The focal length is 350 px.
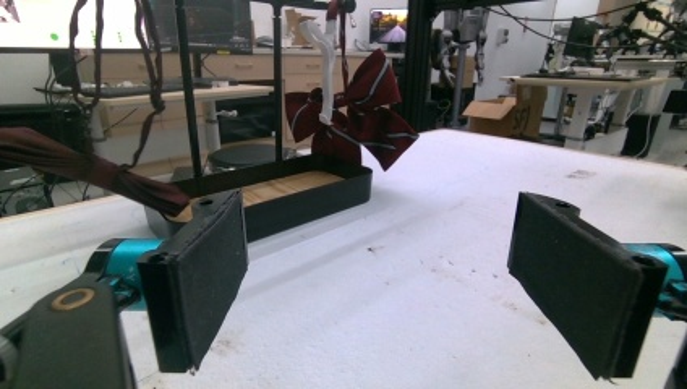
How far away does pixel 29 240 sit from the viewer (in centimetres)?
27.7

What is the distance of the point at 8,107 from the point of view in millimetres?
2020

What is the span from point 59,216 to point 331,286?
0.888 ft

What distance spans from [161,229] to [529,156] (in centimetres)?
51.9

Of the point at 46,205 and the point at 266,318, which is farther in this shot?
the point at 46,205

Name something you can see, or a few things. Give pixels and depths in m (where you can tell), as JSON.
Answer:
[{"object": "tray", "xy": [276, 198]}, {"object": "white strap", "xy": [326, 68], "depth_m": 0.343}, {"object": "striped red bow tie", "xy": [357, 114]}]

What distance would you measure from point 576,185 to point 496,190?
0.107 m

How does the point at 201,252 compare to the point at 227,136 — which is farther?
the point at 227,136

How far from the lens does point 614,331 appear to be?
6.4cm

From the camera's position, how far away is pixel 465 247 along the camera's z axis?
0.278m

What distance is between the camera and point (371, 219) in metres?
0.323

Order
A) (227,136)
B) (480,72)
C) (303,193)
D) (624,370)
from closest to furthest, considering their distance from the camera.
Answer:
(624,370)
(303,193)
(227,136)
(480,72)

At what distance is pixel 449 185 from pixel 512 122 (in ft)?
6.805

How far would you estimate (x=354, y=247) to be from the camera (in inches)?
10.87

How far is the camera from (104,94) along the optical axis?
4.069ft

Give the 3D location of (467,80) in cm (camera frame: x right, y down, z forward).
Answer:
(131.7, -121.9, 373.6)

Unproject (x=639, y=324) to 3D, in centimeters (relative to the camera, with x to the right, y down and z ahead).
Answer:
(5.2, 2.3, 6.2)

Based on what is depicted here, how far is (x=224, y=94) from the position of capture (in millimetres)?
1493
